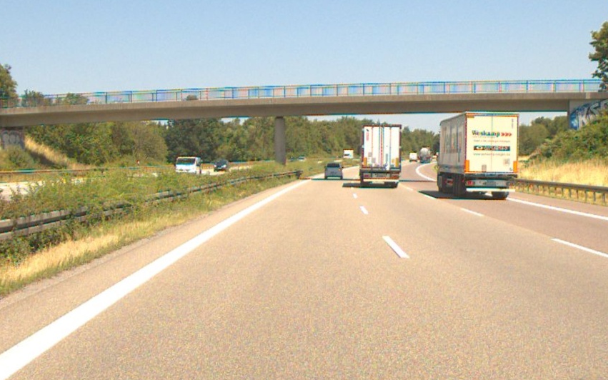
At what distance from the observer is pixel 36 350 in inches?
373

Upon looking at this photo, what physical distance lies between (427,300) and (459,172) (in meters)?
46.7

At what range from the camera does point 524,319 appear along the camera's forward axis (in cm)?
1155

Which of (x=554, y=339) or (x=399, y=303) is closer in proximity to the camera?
(x=554, y=339)

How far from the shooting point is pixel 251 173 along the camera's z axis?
232 feet

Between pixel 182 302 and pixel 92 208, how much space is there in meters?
11.8

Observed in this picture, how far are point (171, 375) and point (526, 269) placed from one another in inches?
391

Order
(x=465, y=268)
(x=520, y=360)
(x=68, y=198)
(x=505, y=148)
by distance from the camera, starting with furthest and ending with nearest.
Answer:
(x=505, y=148)
(x=68, y=198)
(x=465, y=268)
(x=520, y=360)

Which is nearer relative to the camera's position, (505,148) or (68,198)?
(68,198)

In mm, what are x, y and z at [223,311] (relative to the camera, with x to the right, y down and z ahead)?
(-823, 1190, 11921)

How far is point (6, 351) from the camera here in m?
9.43

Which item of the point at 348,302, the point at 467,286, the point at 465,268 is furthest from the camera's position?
the point at 465,268

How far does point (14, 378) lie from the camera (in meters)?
8.25

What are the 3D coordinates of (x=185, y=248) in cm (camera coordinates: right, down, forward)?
(-214, 100, 2092)

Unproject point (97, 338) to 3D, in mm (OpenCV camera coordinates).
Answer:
(-1791, 1225, 10118)

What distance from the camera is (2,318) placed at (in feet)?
37.1

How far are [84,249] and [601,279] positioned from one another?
28.6 ft

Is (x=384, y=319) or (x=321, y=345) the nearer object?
(x=321, y=345)

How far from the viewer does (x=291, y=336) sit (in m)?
10.4

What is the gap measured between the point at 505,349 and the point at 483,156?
147 ft

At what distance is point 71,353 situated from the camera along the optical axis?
9321mm

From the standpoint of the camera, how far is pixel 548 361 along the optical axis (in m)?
9.04

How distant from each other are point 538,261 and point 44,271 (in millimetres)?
7884
